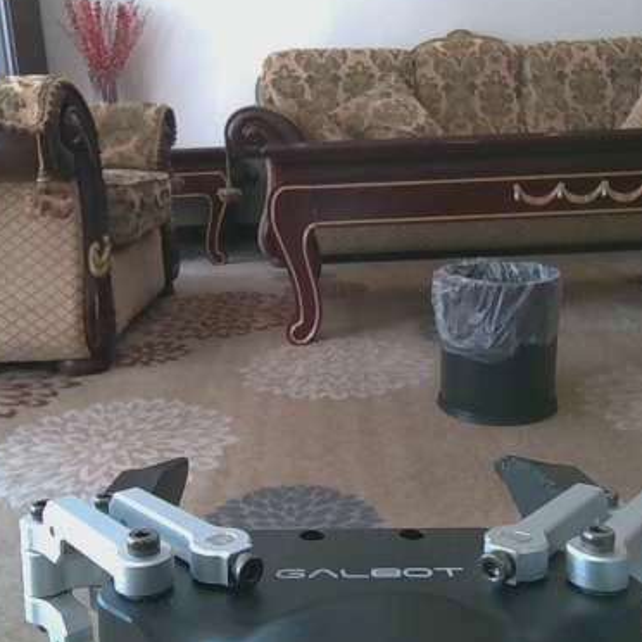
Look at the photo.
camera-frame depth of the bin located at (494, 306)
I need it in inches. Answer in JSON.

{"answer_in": 46.2}

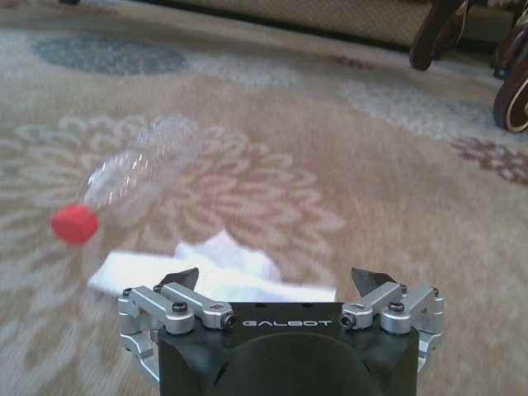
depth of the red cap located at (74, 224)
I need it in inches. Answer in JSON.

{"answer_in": 10.0}

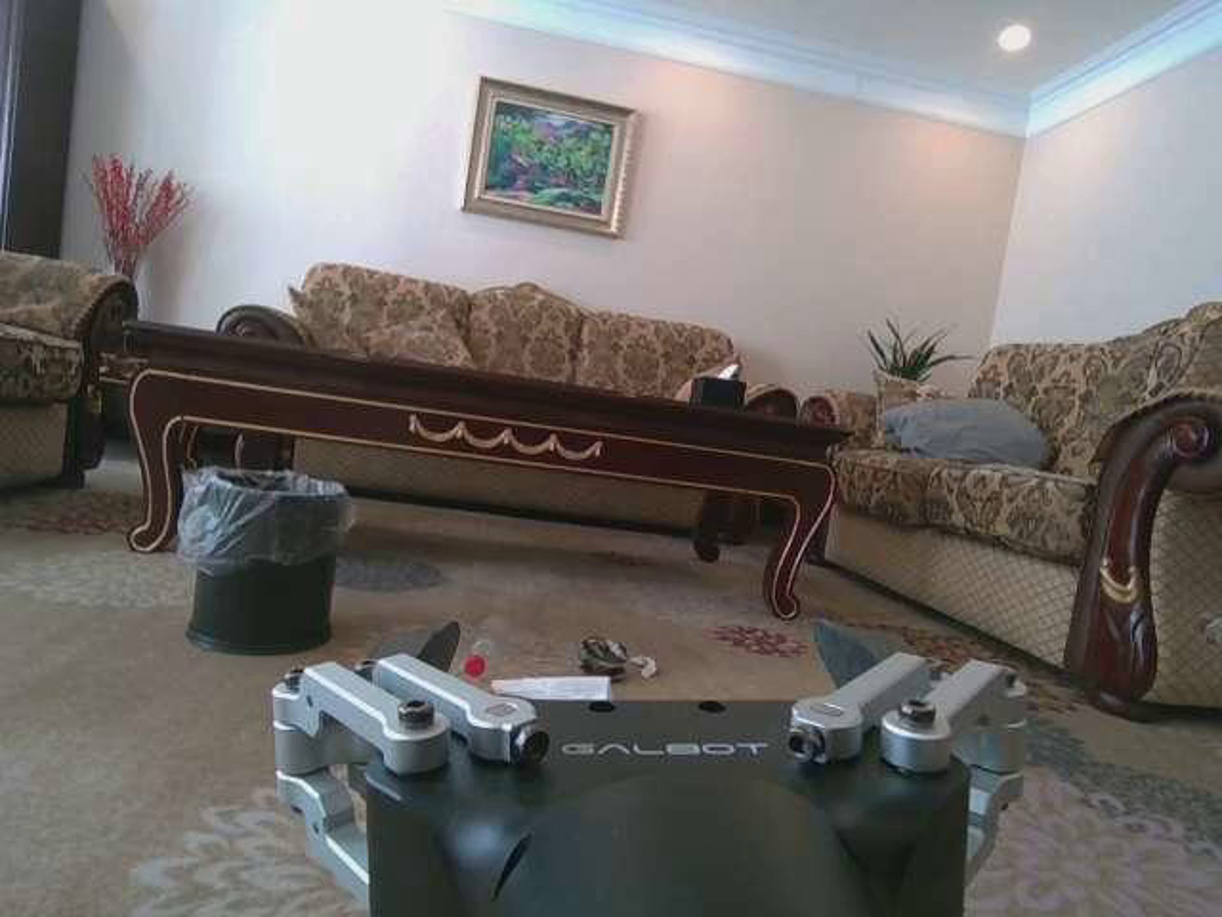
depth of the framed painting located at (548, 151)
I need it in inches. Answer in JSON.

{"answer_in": 147.2}

